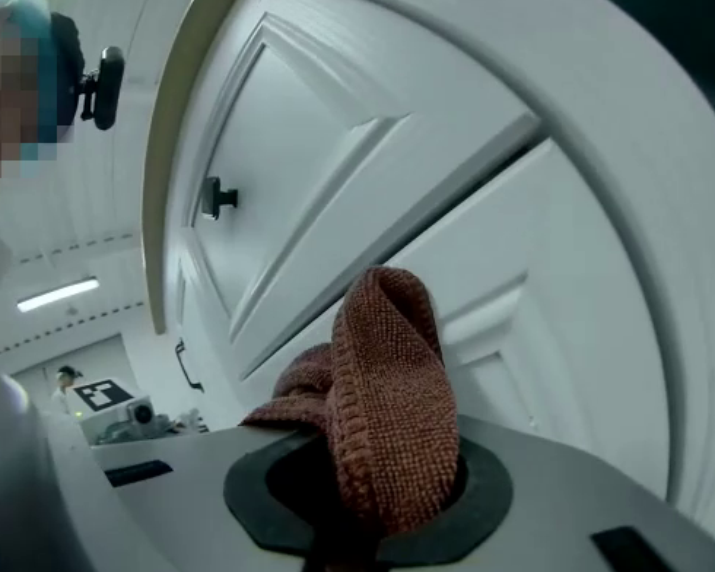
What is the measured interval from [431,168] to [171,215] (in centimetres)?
37.9

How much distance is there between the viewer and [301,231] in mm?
102

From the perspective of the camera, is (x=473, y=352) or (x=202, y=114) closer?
(x=473, y=352)

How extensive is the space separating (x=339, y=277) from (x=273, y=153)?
3.29 inches

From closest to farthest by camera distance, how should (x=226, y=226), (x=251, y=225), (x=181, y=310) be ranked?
1. (x=251, y=225)
2. (x=226, y=226)
3. (x=181, y=310)

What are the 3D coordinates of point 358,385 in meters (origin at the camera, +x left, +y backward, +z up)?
(0.000, -0.066, -0.032)

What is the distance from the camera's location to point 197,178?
0.175 metres

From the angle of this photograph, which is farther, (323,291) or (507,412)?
(323,291)

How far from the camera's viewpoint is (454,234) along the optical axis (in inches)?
2.47

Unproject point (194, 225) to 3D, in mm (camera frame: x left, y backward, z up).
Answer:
(178, -208, 67)

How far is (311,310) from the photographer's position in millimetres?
111

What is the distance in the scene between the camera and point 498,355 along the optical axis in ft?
0.207

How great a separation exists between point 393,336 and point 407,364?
0.011 meters

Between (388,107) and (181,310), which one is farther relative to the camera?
(181,310)

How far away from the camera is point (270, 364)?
5.86 inches

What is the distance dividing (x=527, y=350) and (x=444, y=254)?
0.135ft

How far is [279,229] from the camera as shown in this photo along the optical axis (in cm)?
11.9

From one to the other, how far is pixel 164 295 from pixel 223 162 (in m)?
0.506

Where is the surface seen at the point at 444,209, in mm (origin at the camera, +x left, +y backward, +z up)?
(-27, -65, 25)

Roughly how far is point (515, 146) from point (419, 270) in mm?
52

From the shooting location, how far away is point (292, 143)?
0.101m

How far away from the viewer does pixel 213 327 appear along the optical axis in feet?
0.711

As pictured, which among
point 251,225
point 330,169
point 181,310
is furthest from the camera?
point 181,310
